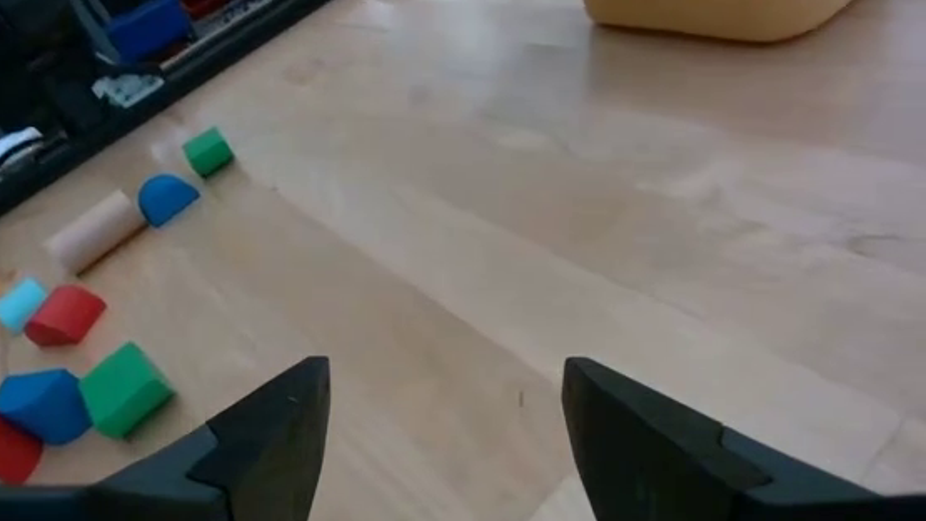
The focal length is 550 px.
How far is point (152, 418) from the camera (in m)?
0.24
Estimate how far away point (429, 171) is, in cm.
29.5
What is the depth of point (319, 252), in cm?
28.1
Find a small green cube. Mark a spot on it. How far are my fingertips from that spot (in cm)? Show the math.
Where the fingertips would meet: at (447, 375), depth ≈ 10.9 cm
Small green cube: at (209, 152), depth ≈ 38.9 cm
Forward = object depth - fingertip depth = 38.9 - 10.9 = 28.0 cm
Right of the fingertips ≈ -14.3 cm
Down from the fingertips ≈ -11.2 cm
Straight-line distance = √(forward² + right² + down²) = √(28.0² + (-14.3)² + (-11.2)²) = 33.4 cm
